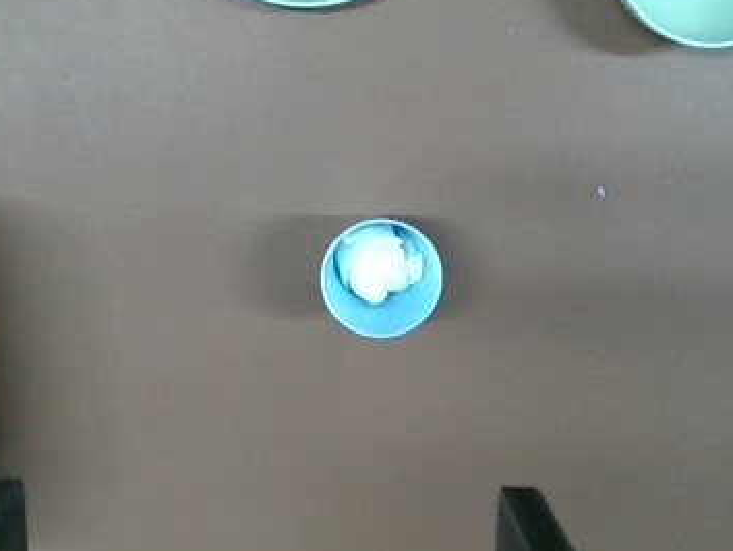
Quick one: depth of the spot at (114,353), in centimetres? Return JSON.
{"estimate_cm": 60.1}
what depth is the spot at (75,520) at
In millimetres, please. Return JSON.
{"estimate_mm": 628}
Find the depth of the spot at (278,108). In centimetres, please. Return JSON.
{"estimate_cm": 56.8}
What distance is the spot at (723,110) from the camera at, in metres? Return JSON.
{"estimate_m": 0.583}
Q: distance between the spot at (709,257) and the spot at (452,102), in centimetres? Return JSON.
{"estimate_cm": 22.2}
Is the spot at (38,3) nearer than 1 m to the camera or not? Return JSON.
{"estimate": true}
